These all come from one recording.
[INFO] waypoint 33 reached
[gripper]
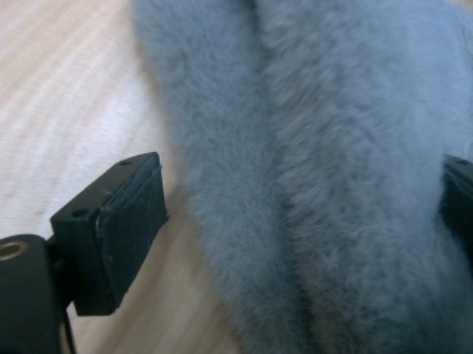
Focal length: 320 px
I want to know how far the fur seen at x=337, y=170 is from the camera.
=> I'd estimate 87mm.
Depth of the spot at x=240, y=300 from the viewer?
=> Close to 90mm.
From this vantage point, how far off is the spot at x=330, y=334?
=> That's 83mm.
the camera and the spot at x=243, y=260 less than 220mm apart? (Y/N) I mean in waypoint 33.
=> Y
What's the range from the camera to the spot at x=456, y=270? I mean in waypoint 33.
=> About 75mm from the camera.
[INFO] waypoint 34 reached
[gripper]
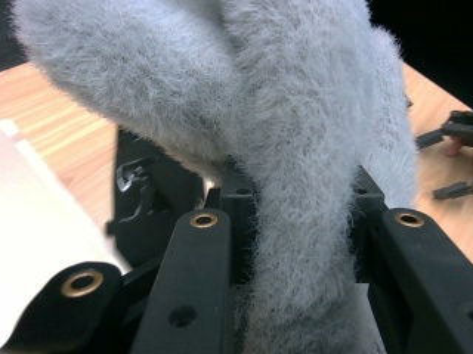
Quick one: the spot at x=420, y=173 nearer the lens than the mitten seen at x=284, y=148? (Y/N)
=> N
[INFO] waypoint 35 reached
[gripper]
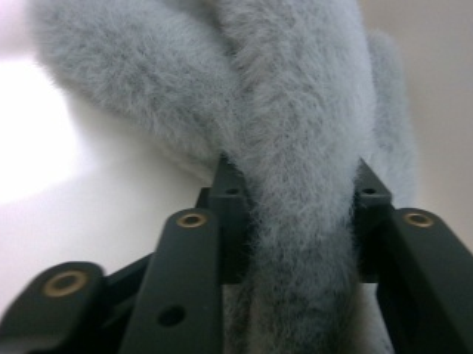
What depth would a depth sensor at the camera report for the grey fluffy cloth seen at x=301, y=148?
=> I'd say 84mm.
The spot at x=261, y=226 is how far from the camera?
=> Somewhere near 86mm.
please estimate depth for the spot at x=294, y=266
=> It's about 82mm away.
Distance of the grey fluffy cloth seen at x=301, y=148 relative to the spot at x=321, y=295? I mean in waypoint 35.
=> I get 39mm.
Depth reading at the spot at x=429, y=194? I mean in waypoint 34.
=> Around 412mm.
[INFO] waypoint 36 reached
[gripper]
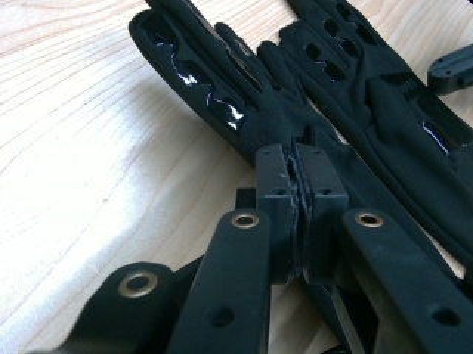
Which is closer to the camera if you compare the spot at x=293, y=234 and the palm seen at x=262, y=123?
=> The spot at x=293, y=234 is in front.
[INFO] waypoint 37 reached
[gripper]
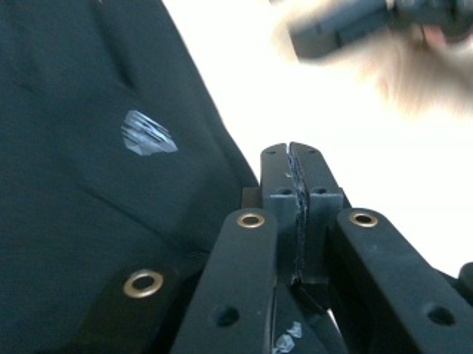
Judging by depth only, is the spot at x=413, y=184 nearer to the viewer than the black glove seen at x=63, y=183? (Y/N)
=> N
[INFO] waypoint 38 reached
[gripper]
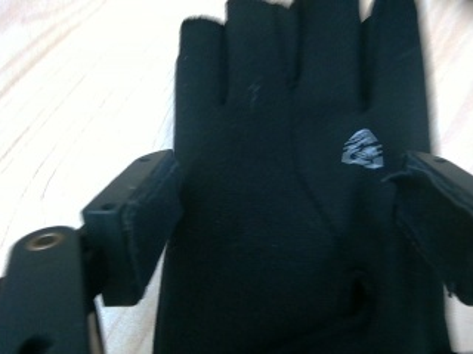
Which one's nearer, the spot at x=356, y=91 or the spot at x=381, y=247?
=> Going with the spot at x=381, y=247.
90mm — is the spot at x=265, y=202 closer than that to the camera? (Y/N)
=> N
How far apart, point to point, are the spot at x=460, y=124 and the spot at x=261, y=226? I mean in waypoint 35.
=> About 188mm, straight-line.
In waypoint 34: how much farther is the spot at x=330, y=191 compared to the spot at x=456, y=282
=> Looks like 30mm.
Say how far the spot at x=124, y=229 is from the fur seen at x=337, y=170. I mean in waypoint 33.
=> I'd say 56mm.
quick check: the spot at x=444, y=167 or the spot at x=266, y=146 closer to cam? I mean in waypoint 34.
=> Looks like the spot at x=266, y=146.
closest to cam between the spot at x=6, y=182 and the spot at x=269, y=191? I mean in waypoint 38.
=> The spot at x=269, y=191 is in front.
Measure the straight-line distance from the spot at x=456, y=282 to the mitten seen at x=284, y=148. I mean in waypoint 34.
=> Best guess: 49mm.
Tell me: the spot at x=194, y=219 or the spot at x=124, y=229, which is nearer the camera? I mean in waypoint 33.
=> The spot at x=124, y=229.
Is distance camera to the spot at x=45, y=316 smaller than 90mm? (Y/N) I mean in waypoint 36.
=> N
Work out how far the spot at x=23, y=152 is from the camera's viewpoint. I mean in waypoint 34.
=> Approximately 365mm.
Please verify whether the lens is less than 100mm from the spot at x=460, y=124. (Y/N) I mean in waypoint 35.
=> N
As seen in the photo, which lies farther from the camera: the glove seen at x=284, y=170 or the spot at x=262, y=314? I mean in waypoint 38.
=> The glove seen at x=284, y=170 is farther.
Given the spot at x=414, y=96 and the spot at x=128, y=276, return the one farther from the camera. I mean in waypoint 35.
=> The spot at x=414, y=96 is further away.
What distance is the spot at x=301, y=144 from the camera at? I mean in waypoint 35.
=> Approximately 84mm.
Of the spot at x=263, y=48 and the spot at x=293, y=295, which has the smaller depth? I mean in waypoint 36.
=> The spot at x=293, y=295 sits closer.
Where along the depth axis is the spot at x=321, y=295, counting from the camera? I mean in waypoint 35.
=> Its depth is about 81mm.
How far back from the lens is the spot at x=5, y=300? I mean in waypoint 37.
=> Roughly 98mm from the viewpoint.
